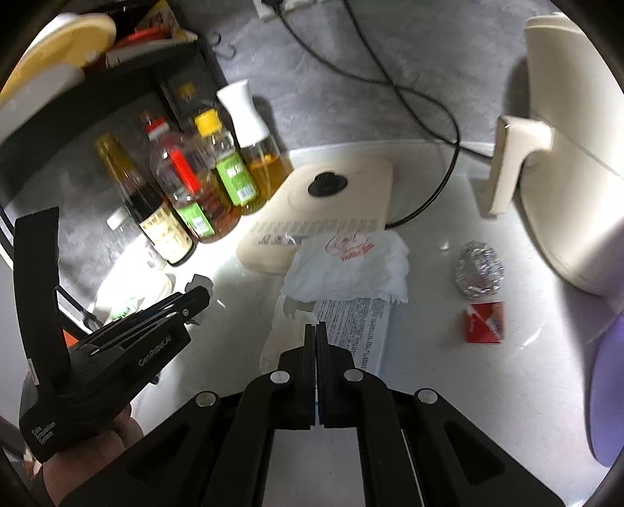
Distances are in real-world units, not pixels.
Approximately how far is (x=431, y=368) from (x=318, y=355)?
0.117m

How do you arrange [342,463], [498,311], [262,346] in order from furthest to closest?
[262,346], [498,311], [342,463]

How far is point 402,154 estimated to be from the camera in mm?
323

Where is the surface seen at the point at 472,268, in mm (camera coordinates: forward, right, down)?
(169, 134, 0)

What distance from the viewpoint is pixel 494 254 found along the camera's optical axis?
0.548ft

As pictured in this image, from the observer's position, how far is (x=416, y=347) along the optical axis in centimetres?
17.3

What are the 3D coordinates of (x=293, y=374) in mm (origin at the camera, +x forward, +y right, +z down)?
(83, -7, 39)

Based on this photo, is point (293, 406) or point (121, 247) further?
point (121, 247)

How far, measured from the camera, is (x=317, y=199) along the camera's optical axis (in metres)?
0.308

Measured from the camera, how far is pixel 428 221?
10.24 inches

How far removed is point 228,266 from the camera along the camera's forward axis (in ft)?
1.034

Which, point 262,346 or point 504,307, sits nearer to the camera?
point 504,307

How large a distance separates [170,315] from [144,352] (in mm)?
26

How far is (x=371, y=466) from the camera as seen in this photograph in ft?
0.131

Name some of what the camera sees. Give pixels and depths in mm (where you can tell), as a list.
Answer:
- cream cooker (332, 218): 270 mm
- crumpled tissue (282, 327)
- printed leaflet (359, 323): 178 mm
- red carton scrap (486, 321): 156 mm
- cream air fryer (565, 175)
- purple bin (608, 390)

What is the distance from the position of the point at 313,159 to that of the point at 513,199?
332mm

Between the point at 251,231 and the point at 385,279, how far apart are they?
0.191 metres

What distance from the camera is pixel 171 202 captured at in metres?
0.319
